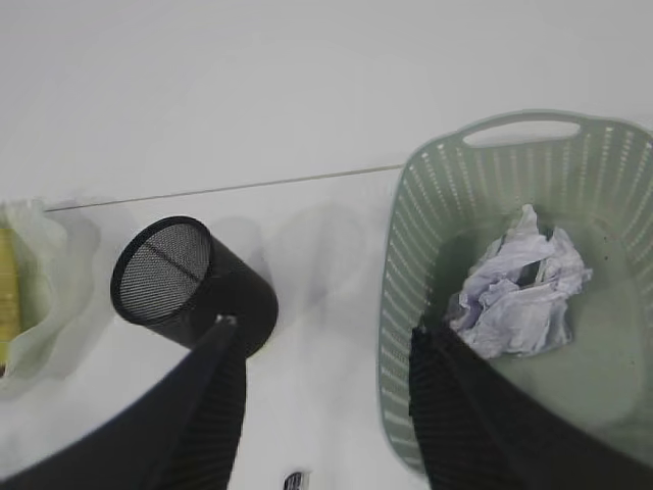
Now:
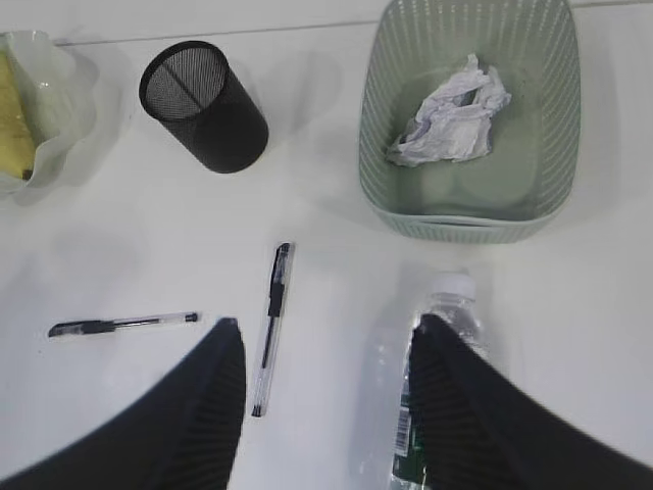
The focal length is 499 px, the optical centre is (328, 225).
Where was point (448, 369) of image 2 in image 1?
on the gripper
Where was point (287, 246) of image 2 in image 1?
[298, 477]
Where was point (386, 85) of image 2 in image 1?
[416, 254]
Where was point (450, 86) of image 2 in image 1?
[502, 259]
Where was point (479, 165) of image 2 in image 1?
[557, 360]
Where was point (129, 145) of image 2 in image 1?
[121, 326]
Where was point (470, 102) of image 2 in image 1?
[533, 276]
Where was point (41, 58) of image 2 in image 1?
[40, 228]
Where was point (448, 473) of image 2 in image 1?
on the gripper
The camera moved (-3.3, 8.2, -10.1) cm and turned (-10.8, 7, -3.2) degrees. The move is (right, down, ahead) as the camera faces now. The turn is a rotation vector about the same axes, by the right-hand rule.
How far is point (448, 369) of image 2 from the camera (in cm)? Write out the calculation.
In image 1: it moves with the camera, so can't triangulate
Estimated depth ≈ 9.0 cm
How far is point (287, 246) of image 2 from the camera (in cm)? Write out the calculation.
In image 1: (298, 477)
Lens distortion: small
With the camera's turn undone = (298, 477) rotated by (10.8, -7, 3.2) degrees = (230, 367)
Disparity in y = 367 - 246 = 121 px
Pixels from centre = 367 - 225 = 142 px
Depth = (focal length · move down - pixels from centre · move ahead) / disparity = (499 · 8.2 - 142 · (-10.1)) / 121 = (4091.8 - (-1434.2)) / 121 = 5526 / 121 = 45.7 cm
